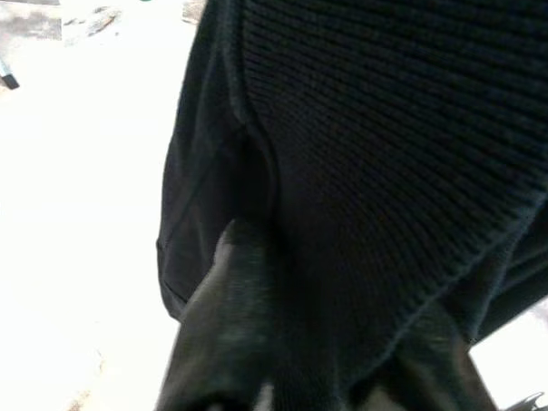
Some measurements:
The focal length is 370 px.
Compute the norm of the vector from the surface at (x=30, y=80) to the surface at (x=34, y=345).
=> 651 mm.
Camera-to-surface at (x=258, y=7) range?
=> 62 mm.
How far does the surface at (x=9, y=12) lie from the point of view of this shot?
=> 1016 mm.
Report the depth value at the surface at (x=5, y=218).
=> 754 mm.
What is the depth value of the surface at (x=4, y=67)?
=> 883 mm.
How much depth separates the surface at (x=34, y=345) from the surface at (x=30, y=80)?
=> 271 mm.
